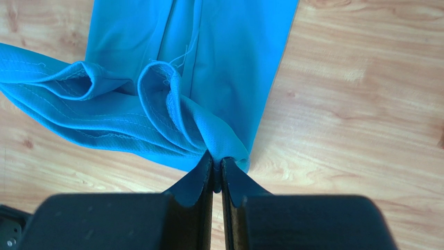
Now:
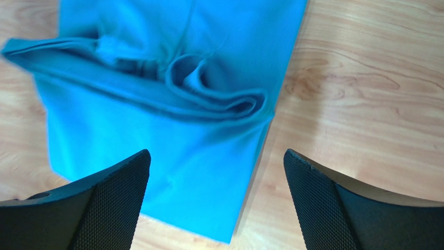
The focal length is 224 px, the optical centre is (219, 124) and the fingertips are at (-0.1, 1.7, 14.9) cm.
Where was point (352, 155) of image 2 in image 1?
[360, 56]
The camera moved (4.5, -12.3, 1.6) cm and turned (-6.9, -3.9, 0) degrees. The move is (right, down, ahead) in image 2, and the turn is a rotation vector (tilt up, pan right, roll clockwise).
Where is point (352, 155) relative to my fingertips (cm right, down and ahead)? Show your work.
Match in image 1: (360, 56)
Lens distortion: small
Corrected for the turn = (360, 56) rotated by (6.9, 3.9, 0) degrees = (390, 21)
Disparity in y = 21 - 155 = -134 px
Pixels from centre = 21 - 124 = -103 px
Depth = (focal length * move down - pixels from centre * move ahead) / disparity = (224 * (-12.3) - (-103) * 1.6) / (-134) = (-2755.2 - (-164.8)) / (-134) = -2590.4 / (-134) = 19.3 cm
Right of the camera: about 11.6 cm
Down from the camera: about 2.7 cm
Offset = (right, down, depth) - fingertips = (11.6, 2.7, 19.3) - (-0.1, 1.7, 14.9) = (11.7, 1.0, 4.4) cm
Would closing now pinch that exact spot? no
